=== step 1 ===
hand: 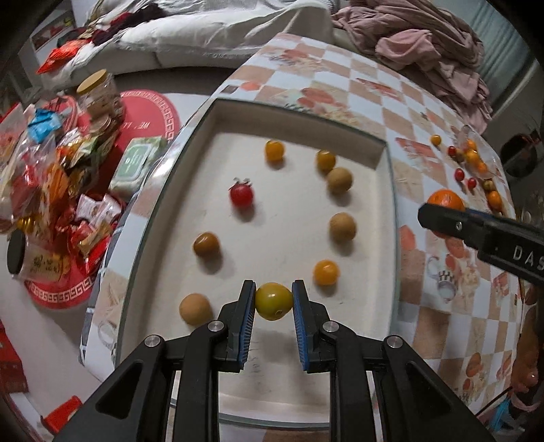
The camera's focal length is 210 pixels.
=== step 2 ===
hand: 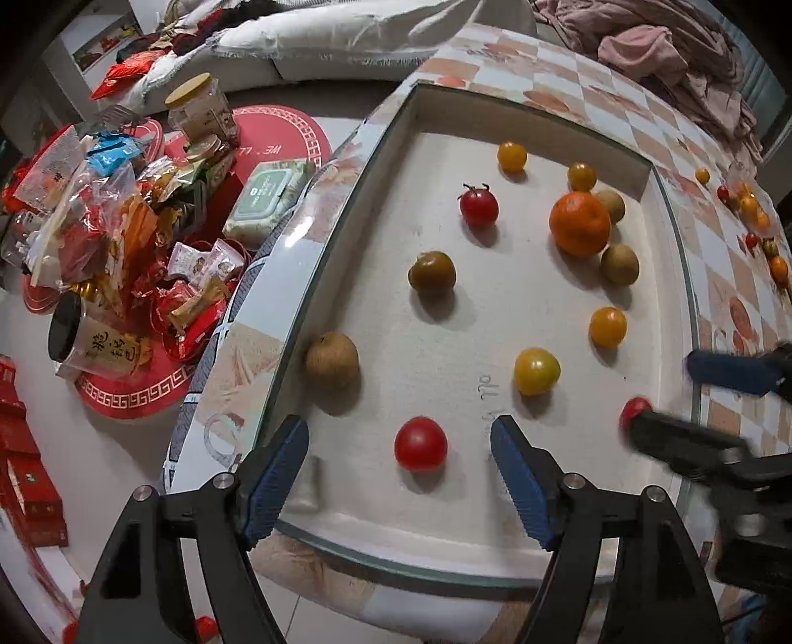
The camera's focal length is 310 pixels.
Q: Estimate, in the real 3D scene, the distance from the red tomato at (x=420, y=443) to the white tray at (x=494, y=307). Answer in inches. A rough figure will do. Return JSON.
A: {"value_in": 3}
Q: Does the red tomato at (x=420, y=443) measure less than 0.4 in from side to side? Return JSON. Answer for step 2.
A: {"value": false}
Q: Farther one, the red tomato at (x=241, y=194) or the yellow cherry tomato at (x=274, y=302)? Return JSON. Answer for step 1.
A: {"value": "red tomato"}
